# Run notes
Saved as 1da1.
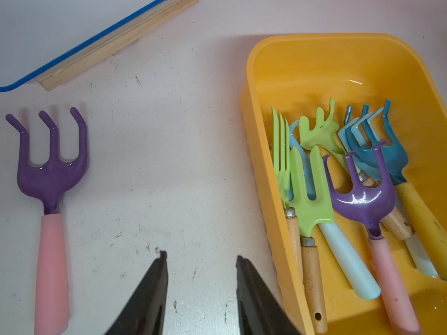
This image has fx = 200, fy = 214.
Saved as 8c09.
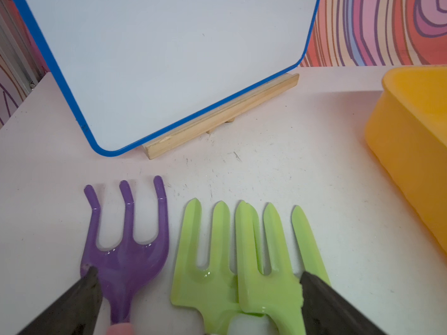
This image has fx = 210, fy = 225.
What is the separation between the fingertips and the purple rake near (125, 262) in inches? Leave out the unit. 3.8
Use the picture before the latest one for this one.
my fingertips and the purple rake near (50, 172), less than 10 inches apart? Yes
